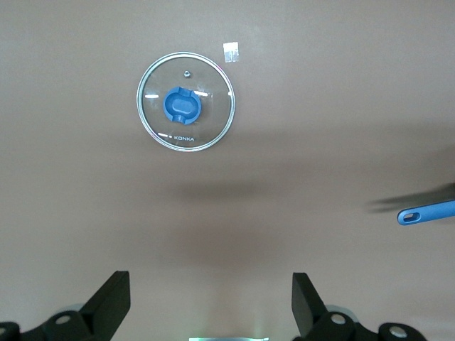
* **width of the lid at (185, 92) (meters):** 0.170
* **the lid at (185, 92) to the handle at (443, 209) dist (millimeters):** 482
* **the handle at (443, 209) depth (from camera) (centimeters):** 47.2
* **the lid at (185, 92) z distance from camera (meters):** 0.448
